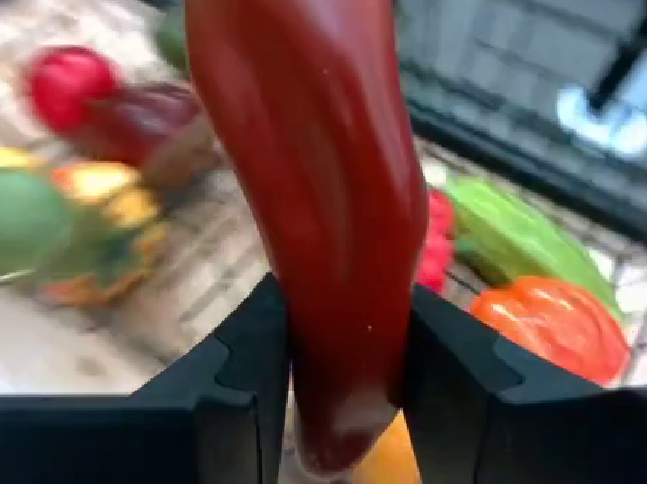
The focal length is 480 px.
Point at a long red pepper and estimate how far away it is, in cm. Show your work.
Location: (307, 179)
Edges: (254, 218), (425, 189)
Span in pixels = sqrt((425 - 254)**2 + (218 - 189)**2) = 173 px
Physical span ~ 2.9 cm
Distance from the camera = focal length * physical span / span in pixels = 480 * 2.9 / 173 = 8.0 cm
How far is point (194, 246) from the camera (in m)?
0.329
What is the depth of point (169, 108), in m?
0.308
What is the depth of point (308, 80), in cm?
6.7
